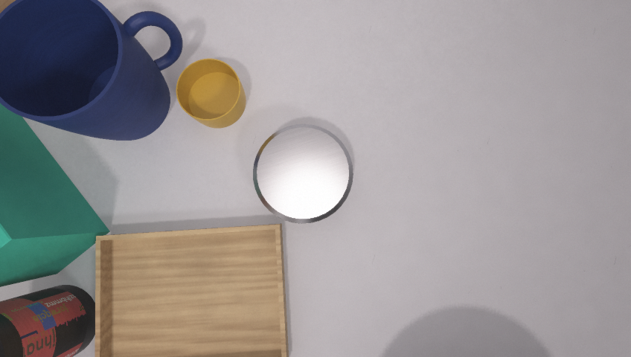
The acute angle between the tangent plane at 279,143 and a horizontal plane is 0°.
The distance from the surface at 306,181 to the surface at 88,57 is 226mm.
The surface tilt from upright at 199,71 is 2°.
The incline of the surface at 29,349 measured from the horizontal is 90°.
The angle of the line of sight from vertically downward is 6°.
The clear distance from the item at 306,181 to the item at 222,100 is 40mm.
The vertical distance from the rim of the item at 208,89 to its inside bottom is 25mm.
